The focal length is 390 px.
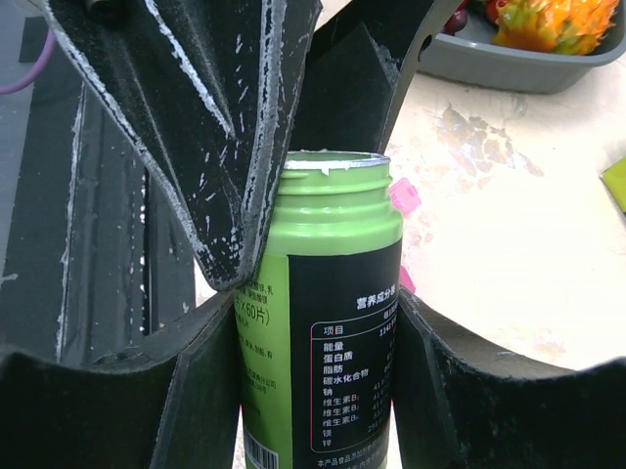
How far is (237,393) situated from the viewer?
118 millimetres

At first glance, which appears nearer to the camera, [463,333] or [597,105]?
[463,333]

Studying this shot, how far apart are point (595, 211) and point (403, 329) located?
0.347 metres

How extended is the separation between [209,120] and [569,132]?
42.8cm

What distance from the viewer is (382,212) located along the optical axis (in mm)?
96

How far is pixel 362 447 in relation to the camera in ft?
0.350

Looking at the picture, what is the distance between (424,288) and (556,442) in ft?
0.936

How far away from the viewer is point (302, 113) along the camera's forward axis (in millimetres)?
139

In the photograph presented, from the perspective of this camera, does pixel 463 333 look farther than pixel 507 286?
No

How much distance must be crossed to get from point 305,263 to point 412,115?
1.135 feet

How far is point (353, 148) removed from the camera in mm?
131

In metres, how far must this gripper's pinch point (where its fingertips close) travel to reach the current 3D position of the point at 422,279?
0.201

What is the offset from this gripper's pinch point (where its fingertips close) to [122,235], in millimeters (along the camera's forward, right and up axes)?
(180, -169, 22)

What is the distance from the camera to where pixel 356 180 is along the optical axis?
90 mm

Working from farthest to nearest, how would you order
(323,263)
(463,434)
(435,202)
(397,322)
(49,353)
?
(435,202) → (49,353) → (397,322) → (323,263) → (463,434)

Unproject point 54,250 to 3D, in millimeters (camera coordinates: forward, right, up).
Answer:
(319, -223, -9)

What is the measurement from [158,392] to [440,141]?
1.229ft

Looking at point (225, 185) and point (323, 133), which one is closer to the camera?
point (225, 185)

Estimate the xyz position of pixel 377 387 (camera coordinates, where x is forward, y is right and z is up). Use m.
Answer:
(0.105, 0.015, -0.040)

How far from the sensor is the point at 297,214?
8.9 cm

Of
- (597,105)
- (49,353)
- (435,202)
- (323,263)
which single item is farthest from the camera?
(597,105)

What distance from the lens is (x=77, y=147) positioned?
359mm

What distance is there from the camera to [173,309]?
326mm

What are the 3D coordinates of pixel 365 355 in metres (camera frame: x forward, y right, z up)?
(0.099, 0.011, -0.030)

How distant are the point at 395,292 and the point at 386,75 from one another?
7.0 centimetres

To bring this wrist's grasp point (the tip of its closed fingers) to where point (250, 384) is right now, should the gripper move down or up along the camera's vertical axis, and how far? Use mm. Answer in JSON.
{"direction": "down", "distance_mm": 22}

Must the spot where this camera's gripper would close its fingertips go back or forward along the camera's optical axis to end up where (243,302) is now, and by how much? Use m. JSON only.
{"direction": "back", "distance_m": 0.048}
